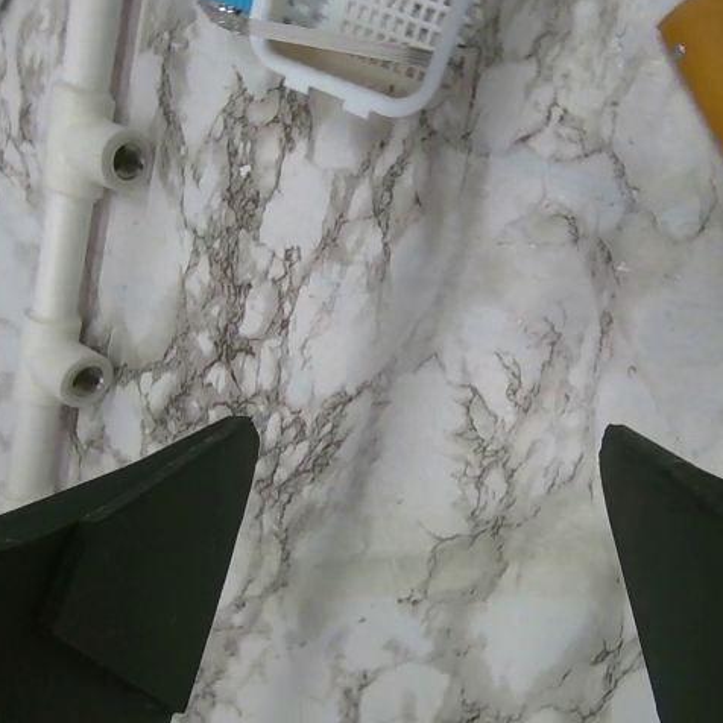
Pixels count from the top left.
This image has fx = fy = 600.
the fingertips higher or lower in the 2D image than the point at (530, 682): Higher.
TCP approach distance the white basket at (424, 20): 25 cm.
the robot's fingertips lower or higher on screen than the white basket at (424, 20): Lower.
